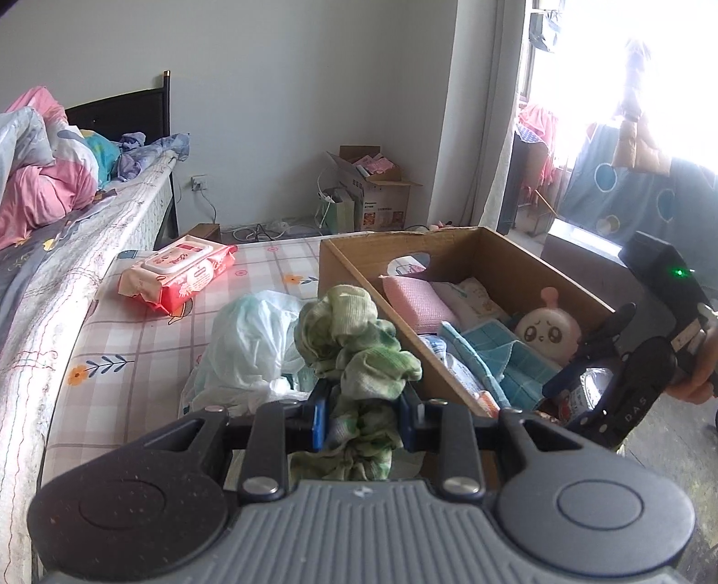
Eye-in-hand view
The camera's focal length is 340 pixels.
<question>Which has the larger depth value, the spot at (x=498, y=84) or the spot at (x=547, y=195)? Reply in plain English.</question>
<answer>Checking the spot at (x=498, y=84) against the spot at (x=547, y=195), the farther from the camera turns out to be the spot at (x=547, y=195).</answer>
<question>Which has the larger depth value, the spot at (x=359, y=114) or the spot at (x=547, y=288)? Reply in plain English.</question>
<answer>Checking the spot at (x=359, y=114) against the spot at (x=547, y=288), the farther from the camera turns out to be the spot at (x=359, y=114).</answer>
<question>Which has the larger depth value, the spot at (x=358, y=466) or the spot at (x=654, y=318)? Reply in plain English.</question>
<answer>Checking the spot at (x=358, y=466) against the spot at (x=654, y=318), the farther from the camera turns out to be the spot at (x=654, y=318).</answer>
<question>Straight-line distance, the spot at (x=358, y=466) to the spot at (x=498, y=84) (feet)? Reply in plain English.</question>
<answer>The vector from the spot at (x=358, y=466) to the spot at (x=498, y=84) has a length of 6.1 feet.</answer>
<question>In this photo, does the spot at (x=225, y=182) lie less than 4 feet from the point the shot was taken from? Return a boolean.</question>
<answer>False</answer>
